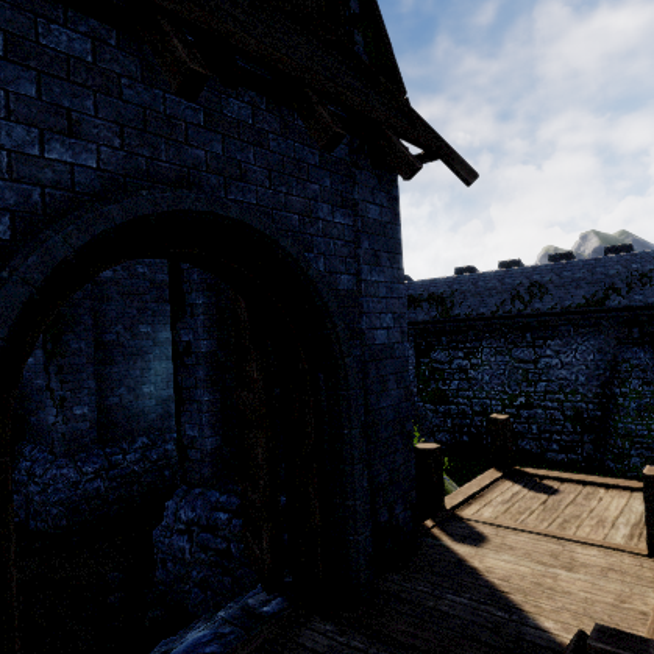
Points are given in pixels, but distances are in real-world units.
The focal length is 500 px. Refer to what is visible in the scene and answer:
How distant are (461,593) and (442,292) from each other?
1020 inches

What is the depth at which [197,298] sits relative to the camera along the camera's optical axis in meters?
7.63

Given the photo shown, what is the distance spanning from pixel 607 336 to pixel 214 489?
2347cm

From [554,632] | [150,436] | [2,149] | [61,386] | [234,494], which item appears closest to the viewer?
[2,149]

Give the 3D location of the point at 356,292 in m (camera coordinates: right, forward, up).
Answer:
(0.33, 5.68, 0.39)

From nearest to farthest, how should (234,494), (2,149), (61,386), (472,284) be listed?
(2,149), (234,494), (61,386), (472,284)

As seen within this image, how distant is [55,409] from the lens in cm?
1100

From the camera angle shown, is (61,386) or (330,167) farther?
(61,386)

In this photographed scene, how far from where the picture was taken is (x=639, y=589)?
513 cm

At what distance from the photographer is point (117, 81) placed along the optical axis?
3576 mm

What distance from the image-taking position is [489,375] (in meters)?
28.8

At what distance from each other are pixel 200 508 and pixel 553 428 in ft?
78.7

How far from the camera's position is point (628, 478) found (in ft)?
73.0

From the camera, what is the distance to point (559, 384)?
26453 millimetres

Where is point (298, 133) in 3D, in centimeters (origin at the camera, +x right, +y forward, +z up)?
(-29, 507, 196)

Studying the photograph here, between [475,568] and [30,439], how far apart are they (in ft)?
38.0

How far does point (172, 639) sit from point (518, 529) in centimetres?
474

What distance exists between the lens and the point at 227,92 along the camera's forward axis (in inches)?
172

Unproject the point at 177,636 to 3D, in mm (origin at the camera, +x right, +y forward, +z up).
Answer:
(-1855, 6124, -3815)

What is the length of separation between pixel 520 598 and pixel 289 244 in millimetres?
4206

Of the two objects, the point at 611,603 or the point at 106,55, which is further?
the point at 611,603

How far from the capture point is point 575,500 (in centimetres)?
820

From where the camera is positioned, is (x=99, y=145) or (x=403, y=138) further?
(x=403, y=138)
